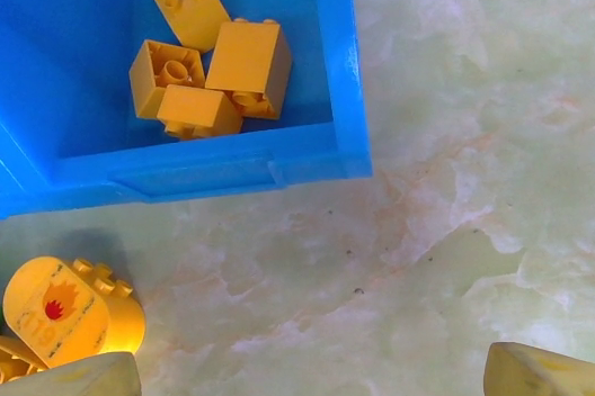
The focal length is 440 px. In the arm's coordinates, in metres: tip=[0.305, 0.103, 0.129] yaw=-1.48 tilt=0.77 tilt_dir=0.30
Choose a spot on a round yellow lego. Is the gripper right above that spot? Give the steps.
Round yellow lego: at (69, 311)
Going straight down, the gripper lands at: (362, 354)
Gap right in the image ~ -0.132 m
Gap up in the image ~ 0.021 m
Image right, in the arm's axes = (cos(yaw), sin(yaw)) = (cos(-1.48), sin(-1.48)) = (0.091, -0.996)
Image up, in the arm's axes = (-sin(yaw), cos(yaw)) = (0.996, 0.091)
Move = gap right * image right + gap up * image up = -0.132 * (0.091, -0.996) + 0.021 * (0.996, 0.091) = (0.009, 0.133) m
Goal = tip + move = (0.305, 0.103) + (0.009, 0.133) = (0.314, 0.236) m
Distance to move = sqrt(0.009**2 + 0.133**2) = 0.133 m
Lined up (within 0.02 m)? 0.133 >= 0.02, so no
